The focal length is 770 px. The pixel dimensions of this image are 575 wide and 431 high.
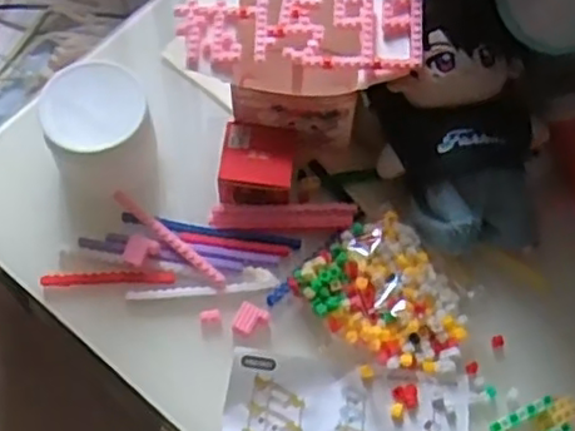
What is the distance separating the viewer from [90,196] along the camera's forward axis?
57.6cm

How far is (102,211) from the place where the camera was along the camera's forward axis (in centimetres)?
57.7

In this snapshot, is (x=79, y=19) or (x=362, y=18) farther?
(x=79, y=19)

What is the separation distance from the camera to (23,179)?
0.60 metres

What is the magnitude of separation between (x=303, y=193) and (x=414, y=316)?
0.13 metres

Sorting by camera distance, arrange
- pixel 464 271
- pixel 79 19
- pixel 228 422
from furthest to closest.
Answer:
pixel 79 19, pixel 464 271, pixel 228 422

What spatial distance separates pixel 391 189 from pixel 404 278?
0.07 m

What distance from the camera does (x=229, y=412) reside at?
518mm

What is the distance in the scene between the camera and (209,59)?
533mm

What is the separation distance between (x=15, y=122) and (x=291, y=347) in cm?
28.4

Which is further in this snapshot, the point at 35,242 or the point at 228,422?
the point at 35,242

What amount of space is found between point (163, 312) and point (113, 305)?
37 millimetres

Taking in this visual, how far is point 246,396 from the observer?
0.52 m

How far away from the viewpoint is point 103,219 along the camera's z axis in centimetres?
57.6

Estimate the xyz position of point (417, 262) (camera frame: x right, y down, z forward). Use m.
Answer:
(0.094, 0.034, 0.554)

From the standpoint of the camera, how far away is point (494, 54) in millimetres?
547

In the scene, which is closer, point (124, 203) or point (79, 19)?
point (124, 203)

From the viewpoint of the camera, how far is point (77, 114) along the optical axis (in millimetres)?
547

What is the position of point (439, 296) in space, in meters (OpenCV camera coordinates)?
(0.108, 0.058, 0.551)

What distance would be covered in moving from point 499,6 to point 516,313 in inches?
8.67

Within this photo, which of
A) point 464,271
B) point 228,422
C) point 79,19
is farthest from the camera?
point 79,19

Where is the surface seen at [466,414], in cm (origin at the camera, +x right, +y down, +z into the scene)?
(12.3, 13.7, 53.1)

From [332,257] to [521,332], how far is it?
0.493 ft
